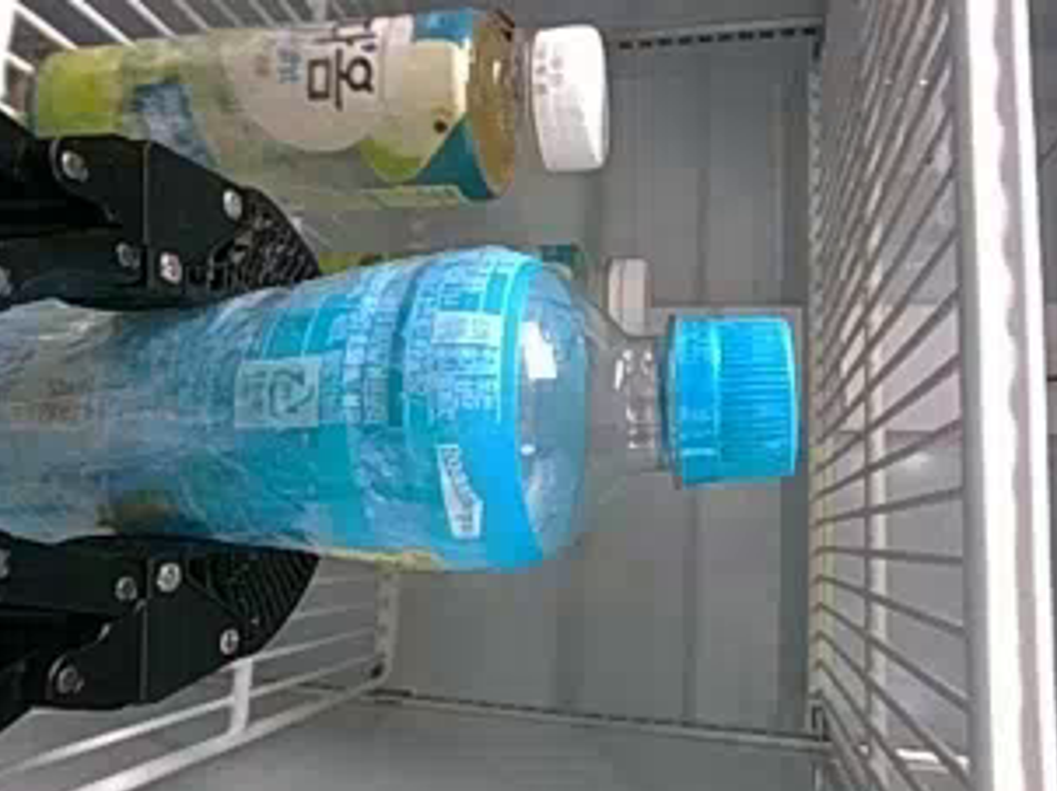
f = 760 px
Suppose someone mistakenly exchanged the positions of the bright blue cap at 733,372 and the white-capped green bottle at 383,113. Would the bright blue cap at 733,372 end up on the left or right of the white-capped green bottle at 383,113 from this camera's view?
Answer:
left
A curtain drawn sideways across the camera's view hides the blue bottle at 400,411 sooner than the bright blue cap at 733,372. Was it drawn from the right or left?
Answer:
left
